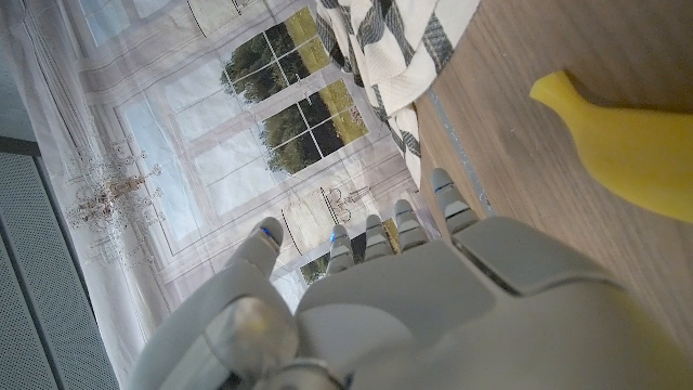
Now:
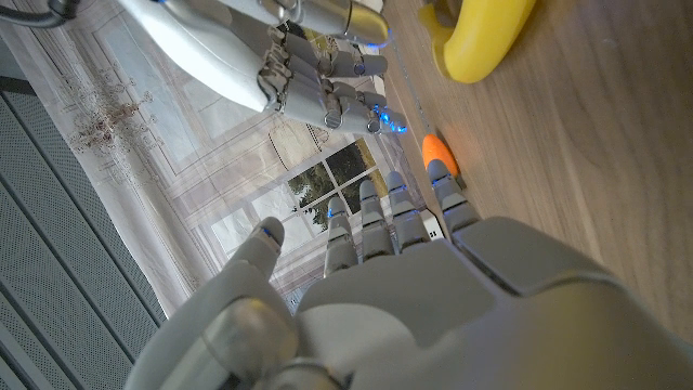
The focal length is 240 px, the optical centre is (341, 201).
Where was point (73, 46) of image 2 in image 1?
[92, 120]
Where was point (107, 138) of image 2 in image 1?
[107, 211]
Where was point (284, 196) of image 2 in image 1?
[294, 286]
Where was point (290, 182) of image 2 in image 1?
[303, 269]
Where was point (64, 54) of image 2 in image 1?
[82, 128]
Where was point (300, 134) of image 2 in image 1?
[318, 213]
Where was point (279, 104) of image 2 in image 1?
moved
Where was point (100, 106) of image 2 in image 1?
[105, 179]
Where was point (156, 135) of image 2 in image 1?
[158, 210]
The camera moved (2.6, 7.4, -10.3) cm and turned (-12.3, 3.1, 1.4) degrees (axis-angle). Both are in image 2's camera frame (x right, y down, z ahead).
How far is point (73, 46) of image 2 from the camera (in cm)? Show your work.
Match in image 1: (92, 120)
Lens distortion: small, but non-square pixels can throw off triangulation
Depth by eye: about 64.2 cm
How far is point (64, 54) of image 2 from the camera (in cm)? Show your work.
Match in image 1: (82, 128)
Lens distortion: small, but non-square pixels can throw off triangulation
Depth by eye: about 64.5 cm
